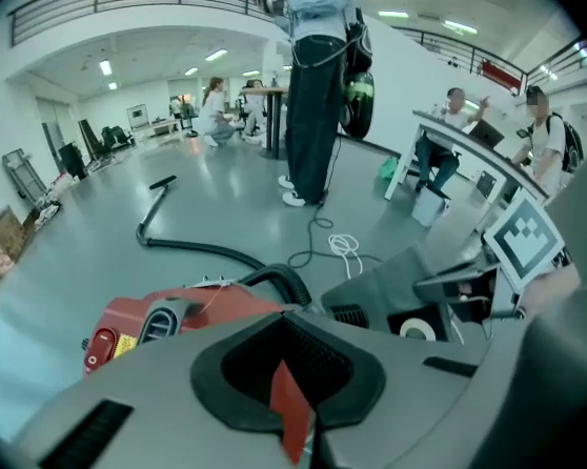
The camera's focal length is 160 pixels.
Input: Say how much deeper point [268, 143] sits than point [147, 285]. (Unit: millimeters)
Output: Roughly 1427 millimeters.
Input: Say how much deeper point [322, 215] sits than point [242, 258]. (Unit: millimeters)
Output: Roughly 340 millimeters.
Input: Say how much deeper point [246, 172] sits than point [403, 160]. (Unit: millimeters)
Output: Roughly 283 millimeters.
Input: Please give distance of point [147, 285] from point [242, 258]. (Unit: millimeters)
Output: Roughly 439 millimeters.
Input: Measure point [246, 172] to point [389, 127], straight line. (Unit: millimeters)
Output: Roughly 3356 millimeters.
Input: Tell me the distance between the camera and point [389, 127]. (Unit: millimeters)
Output: Roughly 2789 millimeters.
Input: So how far is point [268, 143] from point [322, 215]? (Unit: millimeters)
Output: Roughly 1516 millimeters.
